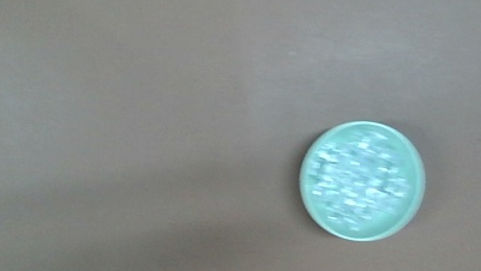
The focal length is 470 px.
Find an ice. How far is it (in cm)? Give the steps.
Pixel: (361, 176)
Opposite edges: (319, 197), (400, 160)
Apparent size = √((400 - 319)² + (197 - 160)²) = 89 px
Actual size ≈ 10.3 cm
Distance = focal length × actual size / apparent size = 470 × 10.3 / 89 = 54.4 cm
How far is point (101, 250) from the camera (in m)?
0.568
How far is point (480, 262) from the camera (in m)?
0.581
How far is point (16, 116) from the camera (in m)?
0.553
